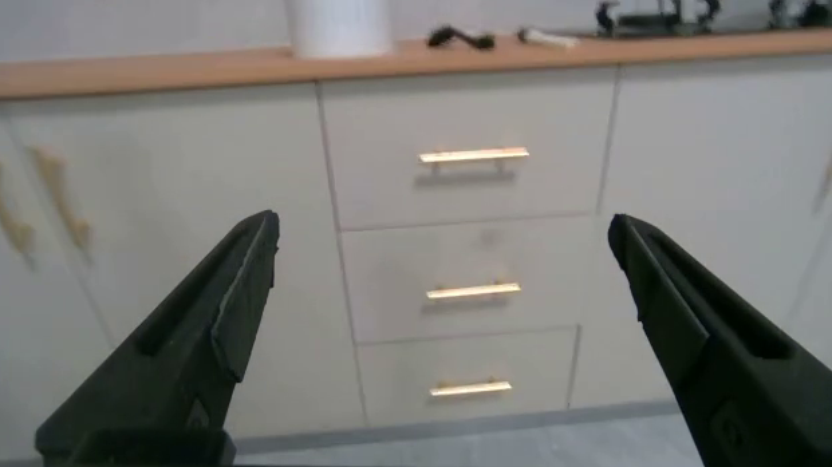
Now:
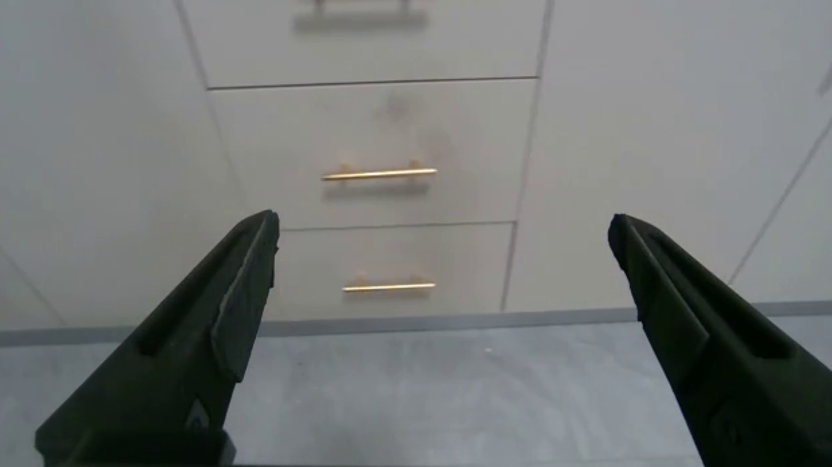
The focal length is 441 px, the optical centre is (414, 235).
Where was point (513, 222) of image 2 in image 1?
[578, 327]
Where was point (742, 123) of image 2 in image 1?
[757, 240]
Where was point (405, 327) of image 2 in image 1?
[479, 428]
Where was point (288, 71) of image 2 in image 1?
[410, 215]
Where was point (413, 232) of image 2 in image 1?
[493, 338]
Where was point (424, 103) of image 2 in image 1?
[511, 235]
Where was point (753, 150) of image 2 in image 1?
[768, 260]
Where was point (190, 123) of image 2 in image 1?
[325, 257]
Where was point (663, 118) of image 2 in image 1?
[696, 238]
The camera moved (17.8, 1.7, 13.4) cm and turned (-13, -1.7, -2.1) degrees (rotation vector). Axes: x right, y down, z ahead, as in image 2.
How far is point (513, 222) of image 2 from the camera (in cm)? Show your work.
Match in image 1: (578, 327)
Lens distortion: small
Without the rotation = (578, 327) rotated by (13, 1.7, 2.1) degrees = (588, 232)
Parallax in x = 588 - 513 = 75 px
Pixels from centre = 588 - 414 = 174 px
Depth = (focal length * move right - pixels from centre * move ahead) / parallax = (441 * 17.8 - 174 * 13.4) / 75 = (7849.8 - 2331.6) / 75 = 5518.2 / 75 = 73.6 cm
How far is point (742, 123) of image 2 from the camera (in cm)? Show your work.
Match in image 1: (757, 240)
Lens distortion: small
Without the rotation = (757, 240) rotated by (13, 1.7, 2.1) degrees = (787, 151)
Parallax in x = 787 - 742 = 45 px
Pixels from centre = 787 - 414 = 373 px
Depth = (focal length * move right - pixels from centre * move ahead) / parallax = (441 * 17.8 - 373 * 13.4) / 45 = (7849.8 - 4998.2) / 45 = 2851.6 / 45 = 63.4 cm
